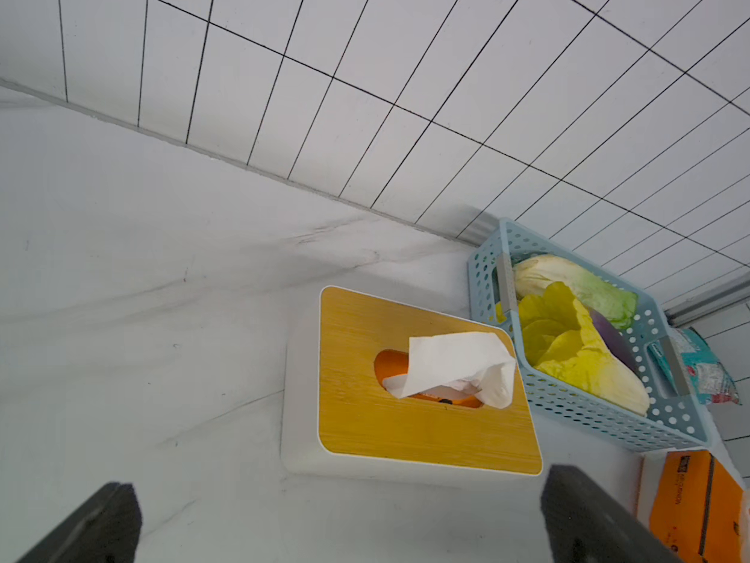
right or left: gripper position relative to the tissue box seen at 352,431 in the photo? Left
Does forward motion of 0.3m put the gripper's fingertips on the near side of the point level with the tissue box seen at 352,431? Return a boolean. False
